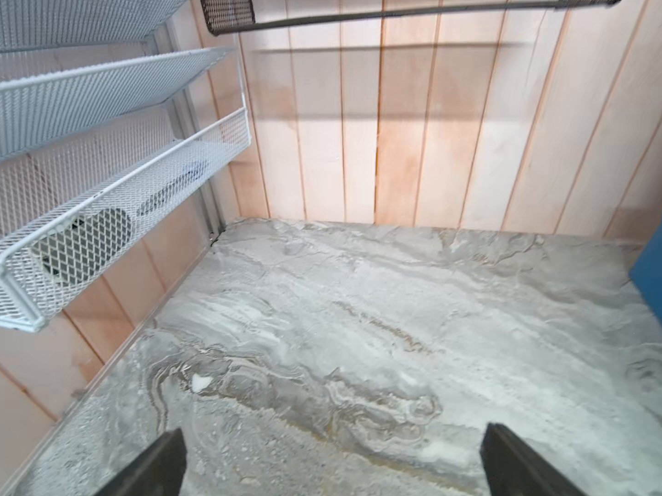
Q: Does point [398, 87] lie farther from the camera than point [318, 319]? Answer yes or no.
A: yes
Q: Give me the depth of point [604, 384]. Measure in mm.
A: Approximately 268 mm.
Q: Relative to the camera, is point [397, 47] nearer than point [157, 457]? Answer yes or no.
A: no
